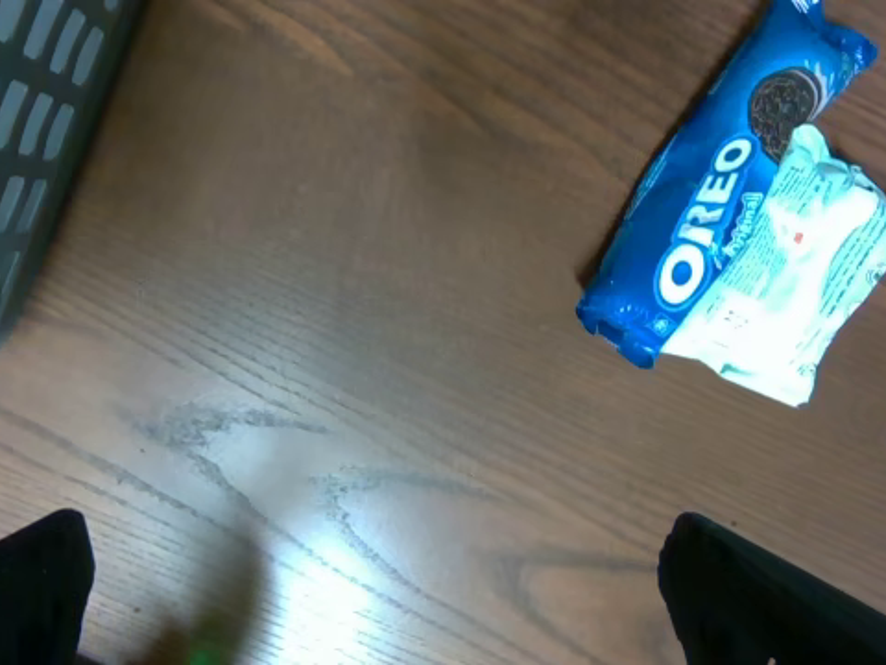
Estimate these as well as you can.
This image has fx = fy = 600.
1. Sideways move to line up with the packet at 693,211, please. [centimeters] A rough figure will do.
Probably 16 cm right.
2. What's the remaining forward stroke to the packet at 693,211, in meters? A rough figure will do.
0.22 m.
